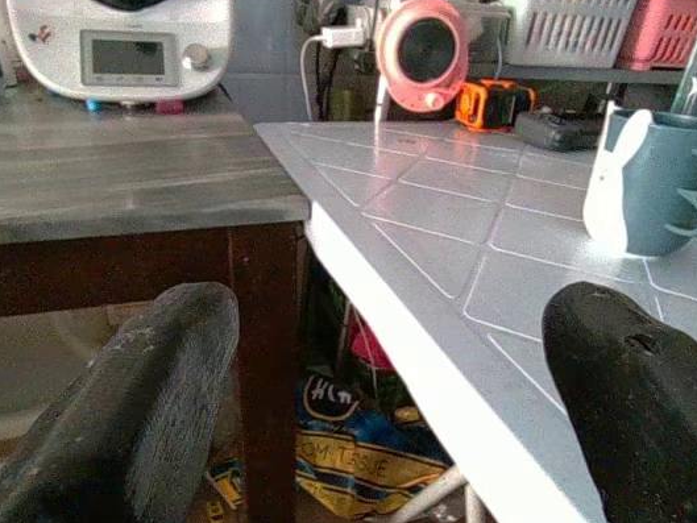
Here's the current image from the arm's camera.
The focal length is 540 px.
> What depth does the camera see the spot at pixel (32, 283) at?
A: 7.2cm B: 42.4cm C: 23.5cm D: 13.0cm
B: 42.4cm
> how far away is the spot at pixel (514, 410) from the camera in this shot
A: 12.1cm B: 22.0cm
B: 22.0cm
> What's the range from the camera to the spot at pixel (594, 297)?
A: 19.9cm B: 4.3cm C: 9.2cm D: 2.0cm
C: 9.2cm
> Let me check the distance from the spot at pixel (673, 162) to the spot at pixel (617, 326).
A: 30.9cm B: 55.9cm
A: 30.9cm
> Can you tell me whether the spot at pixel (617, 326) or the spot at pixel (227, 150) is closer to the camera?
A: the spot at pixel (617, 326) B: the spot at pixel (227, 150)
A: the spot at pixel (617, 326)
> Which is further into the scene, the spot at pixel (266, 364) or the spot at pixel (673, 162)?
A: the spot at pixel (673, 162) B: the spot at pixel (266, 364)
B: the spot at pixel (266, 364)
